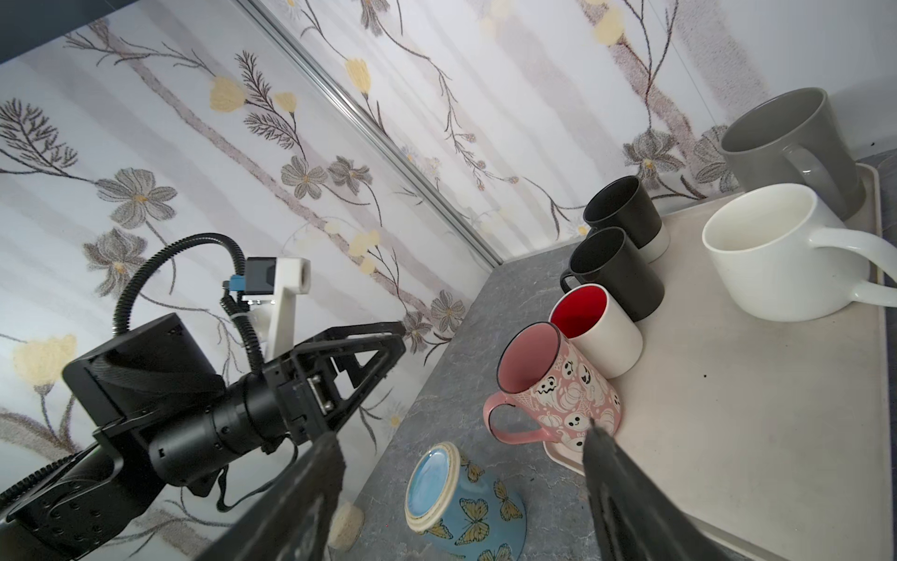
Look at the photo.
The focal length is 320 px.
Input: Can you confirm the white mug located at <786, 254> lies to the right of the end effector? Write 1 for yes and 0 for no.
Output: 1
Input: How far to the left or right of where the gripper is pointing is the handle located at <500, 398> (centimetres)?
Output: 4.6 cm right.
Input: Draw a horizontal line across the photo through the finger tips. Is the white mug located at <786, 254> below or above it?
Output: Above.
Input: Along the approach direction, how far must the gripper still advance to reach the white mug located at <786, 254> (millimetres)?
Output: 166 mm.
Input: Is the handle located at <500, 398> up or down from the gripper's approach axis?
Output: Down.
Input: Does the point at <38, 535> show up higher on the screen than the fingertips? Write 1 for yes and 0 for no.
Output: 0.
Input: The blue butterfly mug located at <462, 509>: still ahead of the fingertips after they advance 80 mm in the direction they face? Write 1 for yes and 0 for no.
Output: 1
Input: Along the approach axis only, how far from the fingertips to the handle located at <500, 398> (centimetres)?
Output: 18.7 cm.
